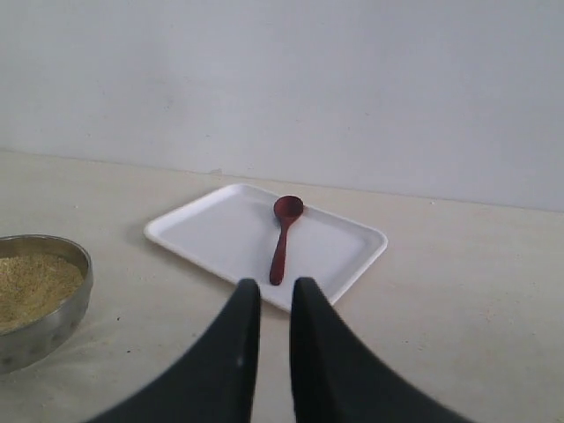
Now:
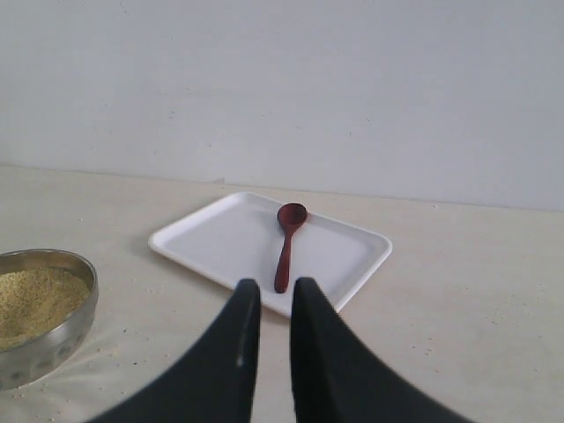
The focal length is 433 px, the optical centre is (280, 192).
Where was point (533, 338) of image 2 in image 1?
[526, 336]
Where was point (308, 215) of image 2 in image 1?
[305, 208]
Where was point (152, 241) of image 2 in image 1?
[147, 230]
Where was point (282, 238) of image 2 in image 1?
[278, 230]
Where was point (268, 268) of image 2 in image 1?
[263, 259]
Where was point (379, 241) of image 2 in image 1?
[375, 235]
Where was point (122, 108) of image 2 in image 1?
[119, 95]
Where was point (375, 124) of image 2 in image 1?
[374, 119]
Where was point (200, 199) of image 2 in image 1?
[196, 189]
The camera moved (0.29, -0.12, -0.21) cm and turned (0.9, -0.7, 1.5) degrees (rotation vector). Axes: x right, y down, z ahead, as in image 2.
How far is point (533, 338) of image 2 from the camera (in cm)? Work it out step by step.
Match in image 1: (526, 336)
Lens distortion: small
Corrected for the turn = (526, 336) rotated by (-0.9, 0.7, -1.5) degrees = (538, 338)
Disparity in x = 538 - 533 = 5 px, too small to triangulate
Estimated depth ~ 41.4 cm
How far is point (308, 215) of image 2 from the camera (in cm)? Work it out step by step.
Match in image 1: (305, 208)
Lens distortion: small
Corrected for the turn = (305, 208) rotated by (-0.9, 0.7, -1.5) degrees = (311, 214)
Disparity in x = 311 - 308 = 3 px, too small to triangulate
Estimated depth ~ 61.3 cm
